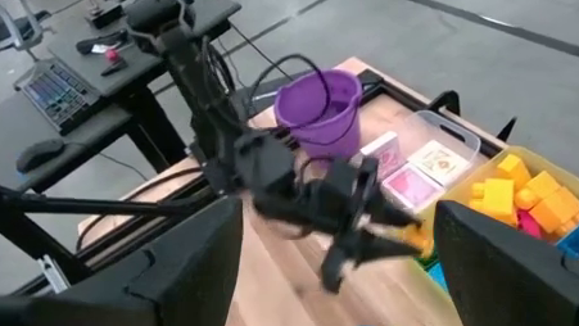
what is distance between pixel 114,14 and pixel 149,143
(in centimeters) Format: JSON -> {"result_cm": 45.4}
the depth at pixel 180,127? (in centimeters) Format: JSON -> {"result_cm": 268.1}
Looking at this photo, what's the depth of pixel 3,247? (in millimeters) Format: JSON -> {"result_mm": 2414}
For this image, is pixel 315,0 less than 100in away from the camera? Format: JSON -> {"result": false}
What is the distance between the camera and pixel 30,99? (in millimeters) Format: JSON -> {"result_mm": 1309}
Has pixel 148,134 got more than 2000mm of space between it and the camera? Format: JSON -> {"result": false}
